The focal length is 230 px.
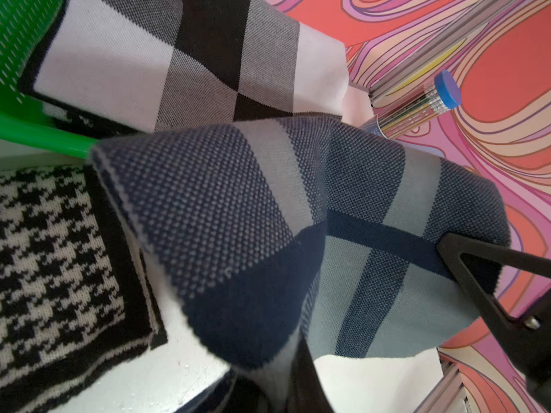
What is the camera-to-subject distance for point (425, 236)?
0.186 meters

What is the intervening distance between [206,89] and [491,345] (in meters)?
0.753

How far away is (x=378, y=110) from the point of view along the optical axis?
715 millimetres

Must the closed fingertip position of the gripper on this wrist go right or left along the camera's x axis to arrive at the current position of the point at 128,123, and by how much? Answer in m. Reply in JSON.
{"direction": "left", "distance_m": 0.125}

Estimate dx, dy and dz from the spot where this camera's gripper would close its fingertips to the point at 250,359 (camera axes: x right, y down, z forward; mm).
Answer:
(-8, -9, -30)

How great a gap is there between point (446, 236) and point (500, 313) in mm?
55

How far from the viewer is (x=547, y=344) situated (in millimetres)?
134

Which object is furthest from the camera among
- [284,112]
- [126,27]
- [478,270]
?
[284,112]

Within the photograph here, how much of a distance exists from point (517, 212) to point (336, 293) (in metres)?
0.544

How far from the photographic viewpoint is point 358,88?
0.670 m

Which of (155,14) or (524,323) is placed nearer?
(524,323)

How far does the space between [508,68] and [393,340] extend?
2.017 feet

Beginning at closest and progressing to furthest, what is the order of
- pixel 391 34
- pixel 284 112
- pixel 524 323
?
pixel 524 323
pixel 284 112
pixel 391 34

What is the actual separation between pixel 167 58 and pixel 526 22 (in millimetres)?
688

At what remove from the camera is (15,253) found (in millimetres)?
180

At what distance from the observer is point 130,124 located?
0.196 m

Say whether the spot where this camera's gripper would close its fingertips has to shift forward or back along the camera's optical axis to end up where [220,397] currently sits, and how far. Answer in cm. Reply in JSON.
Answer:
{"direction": "back", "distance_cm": 3.4}

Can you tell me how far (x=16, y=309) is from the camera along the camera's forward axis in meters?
0.175

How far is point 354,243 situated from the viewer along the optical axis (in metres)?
0.185

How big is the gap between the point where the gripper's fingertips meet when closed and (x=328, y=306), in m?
0.102

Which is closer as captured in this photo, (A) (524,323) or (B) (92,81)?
(A) (524,323)

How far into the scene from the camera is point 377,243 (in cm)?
18.6

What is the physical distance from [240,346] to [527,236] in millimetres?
661

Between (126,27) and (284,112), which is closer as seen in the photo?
(126,27)

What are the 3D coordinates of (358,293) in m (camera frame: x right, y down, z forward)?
(0.068, 0.066, 0.189)

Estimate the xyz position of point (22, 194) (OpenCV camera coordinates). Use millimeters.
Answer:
(-205, -9, 187)

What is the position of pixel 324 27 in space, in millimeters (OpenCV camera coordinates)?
(104, -356, 484)
